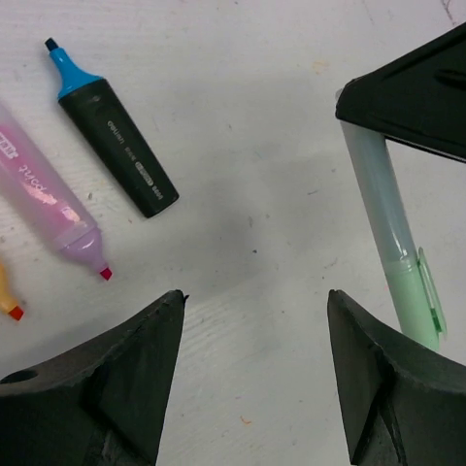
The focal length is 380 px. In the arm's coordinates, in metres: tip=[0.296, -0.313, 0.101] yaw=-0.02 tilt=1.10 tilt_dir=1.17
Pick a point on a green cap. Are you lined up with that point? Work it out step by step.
Green cap: at (416, 296)
Spot straight below the gripper: (174, 294)
Gap right in the picture: about 0.053 m
Gap up in the picture: about 0.000 m
Picture right, in the arm's axes = (cos(yaw), sin(yaw)) = (cos(-0.02), sin(-0.02)) = (1.000, -0.020)
Picture up, in the arm's axes = (-sin(yaw), cos(yaw)) = (0.020, 1.000)
Move = gap right * picture right + gap up * picture up = 0.053 * (1.000, -0.020) + 0.000 * (0.020, 1.000) = (0.053, -0.001) m
Goal = tip + move = (0.296, -0.313) + (0.053, -0.001) = (0.349, -0.314) m
Distance to move = sqrt(0.053^2 + (-0.001)^2) = 0.053 m
Lined up (within 0.02 m)? 0.053 >= 0.02, so no
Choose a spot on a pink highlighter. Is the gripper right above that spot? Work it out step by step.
Pink highlighter: at (38, 185)
Spot straight below the gripper: (174, 294)
Gap right in the picture: about -0.073 m
Gap up in the picture: about 0.051 m
Picture right, in the arm's axes = (cos(yaw), sin(yaw)) = (cos(-0.02), sin(-0.02)) = (1.000, -0.020)
Picture up, in the arm's axes = (-sin(yaw), cos(yaw)) = (0.020, 1.000)
Move = gap right * picture right + gap up * picture up = -0.073 * (1.000, -0.020) + 0.051 * (0.020, 1.000) = (-0.072, 0.052) m
Goal = tip + move = (0.296, -0.313) + (-0.072, 0.052) = (0.224, -0.261) m
Distance to move = sqrt((-0.072)^2 + 0.052^2) = 0.089 m
Lined up (within 0.02 m)? 0.089 >= 0.02, so no
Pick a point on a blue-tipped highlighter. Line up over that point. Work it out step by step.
Blue-tipped highlighter: at (112, 127)
Spot straight below the gripper: (174, 294)
Gap right in the picture: about -0.044 m
Gap up in the picture: about 0.085 m
Picture right, in the arm's axes = (cos(yaw), sin(yaw)) = (cos(-0.02), sin(-0.02)) = (1.000, -0.020)
Picture up, in the arm's axes = (-sin(yaw), cos(yaw)) = (0.020, 1.000)
Move = gap right * picture right + gap up * picture up = -0.044 * (1.000, -0.020) + 0.085 * (0.020, 1.000) = (-0.042, 0.086) m
Goal = tip + move = (0.296, -0.313) + (-0.042, 0.086) = (0.254, -0.227) m
Distance to move = sqrt((-0.042)^2 + 0.086^2) = 0.096 m
Lined up before moving (within 0.02 m)? 0.096 >= 0.02, so no
